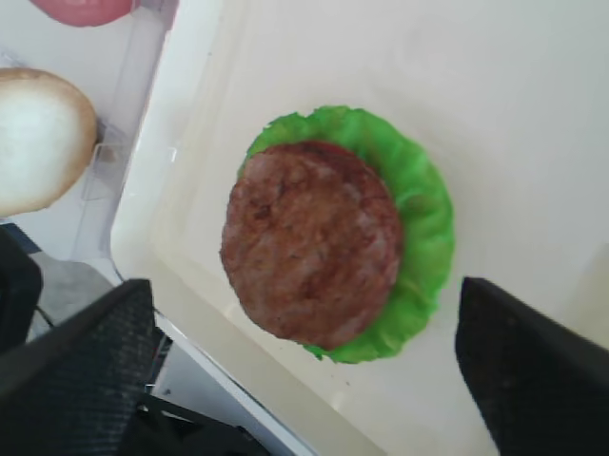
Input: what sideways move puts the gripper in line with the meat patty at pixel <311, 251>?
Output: right by 0.1 inches
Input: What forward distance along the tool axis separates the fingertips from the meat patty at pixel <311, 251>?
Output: approx. 2.4 inches
